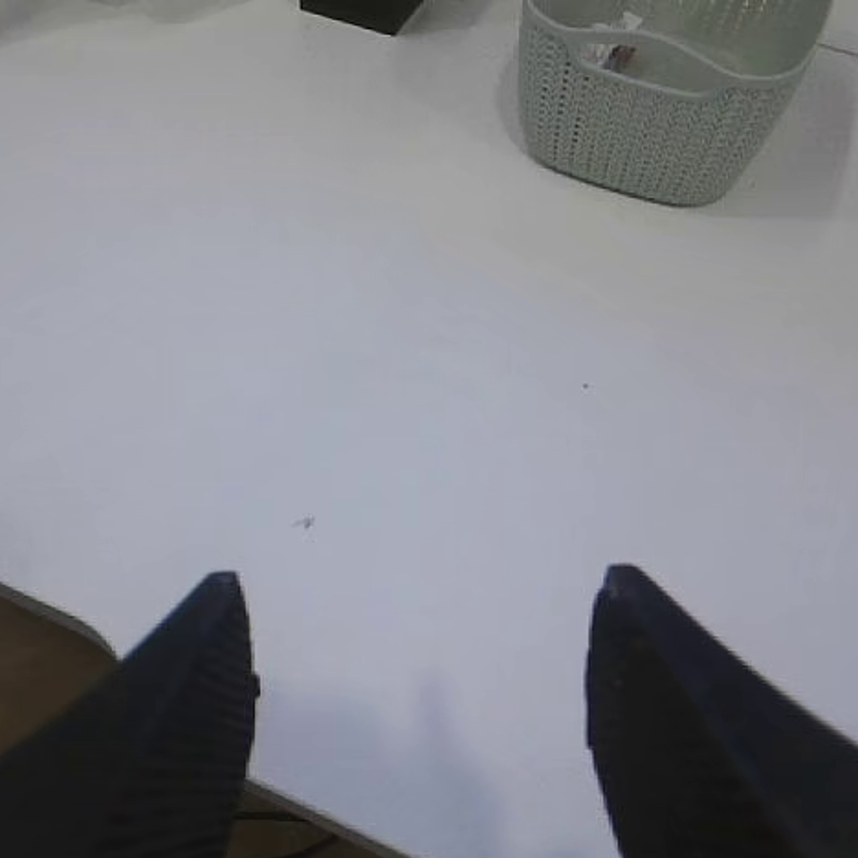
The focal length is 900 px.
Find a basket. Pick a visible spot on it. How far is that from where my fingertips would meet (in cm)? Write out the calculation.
Where the fingertips would meet: at (414, 593), depth ~ 12.1 cm
Basket: at (653, 99), depth ~ 45.6 cm
Forward = object depth - fingertip depth = 45.6 - 12.1 = 33.5 cm
Right of the fingertips ~ 11.7 cm
Down from the fingertips ~ -17.9 cm
Straight-line distance = sqrt(forward**2 + right**2 + down**2) = sqrt(33.5**2 + 11.7**2 + (-17.9)**2) = 39.7 cm
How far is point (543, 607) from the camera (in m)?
0.355
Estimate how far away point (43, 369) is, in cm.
41.1
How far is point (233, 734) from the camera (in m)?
0.103
